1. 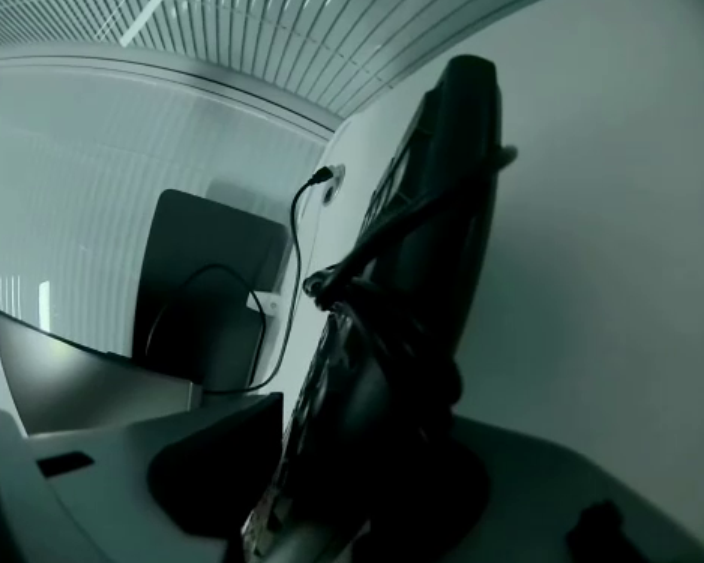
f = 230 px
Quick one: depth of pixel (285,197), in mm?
438 mm from the camera.
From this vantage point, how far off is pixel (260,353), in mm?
About 427 mm.
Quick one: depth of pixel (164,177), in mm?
Roughly 322 mm.
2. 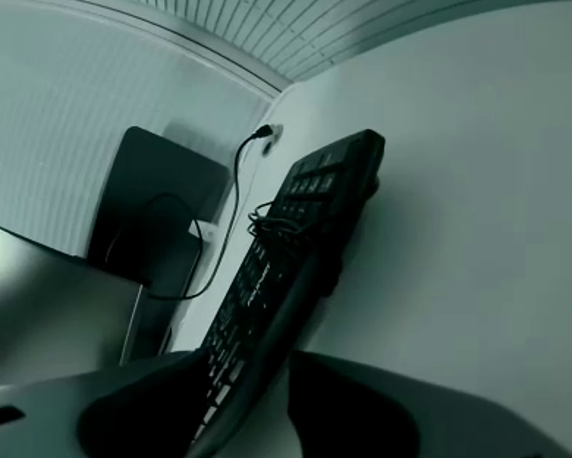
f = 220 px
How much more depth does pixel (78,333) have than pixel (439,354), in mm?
177 mm.
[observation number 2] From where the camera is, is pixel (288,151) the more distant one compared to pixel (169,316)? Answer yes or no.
No.
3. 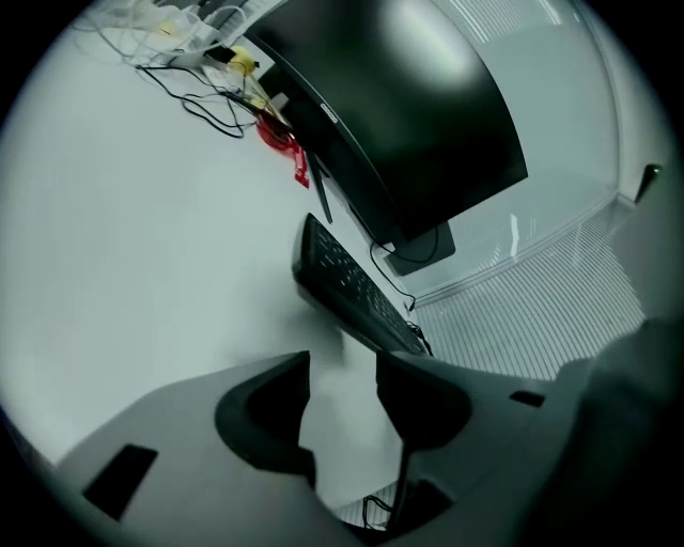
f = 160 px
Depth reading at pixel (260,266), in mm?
I'd estimate 136 mm.
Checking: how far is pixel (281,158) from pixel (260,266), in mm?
Straight line: 229 mm.
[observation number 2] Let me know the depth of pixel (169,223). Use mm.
432 mm, roughly.
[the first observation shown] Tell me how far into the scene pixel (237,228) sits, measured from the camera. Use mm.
Somewhere near 352 mm.
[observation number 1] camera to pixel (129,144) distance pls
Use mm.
Depth: 271 mm.
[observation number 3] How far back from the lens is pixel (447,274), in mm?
The depth is 659 mm.
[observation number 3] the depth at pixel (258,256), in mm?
Close to 138 mm.
